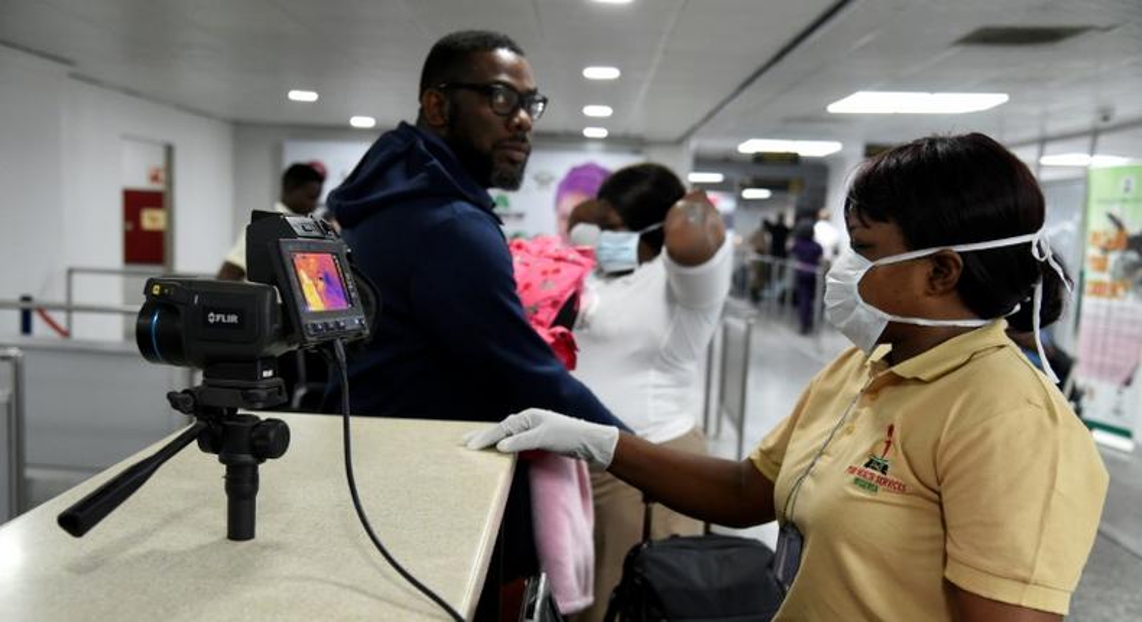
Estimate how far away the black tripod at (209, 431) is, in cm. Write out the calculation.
Edge pixels: (57, 516), (256, 516)
True size ≈ 20.7 cm
Size in the image = 256 - 57 = 199 px
Focal length ≈ 800 px
Distance = focal length × true size / size in the image = 800 × 20.7 / 199 = 83.2 cm
